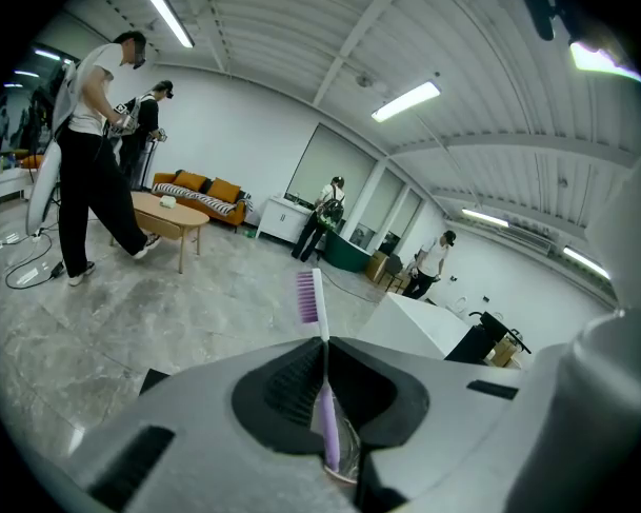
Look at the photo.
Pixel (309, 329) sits 1.32 m from the camera.
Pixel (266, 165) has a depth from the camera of 2.76 m.
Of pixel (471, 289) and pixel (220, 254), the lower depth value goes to pixel (220, 254).
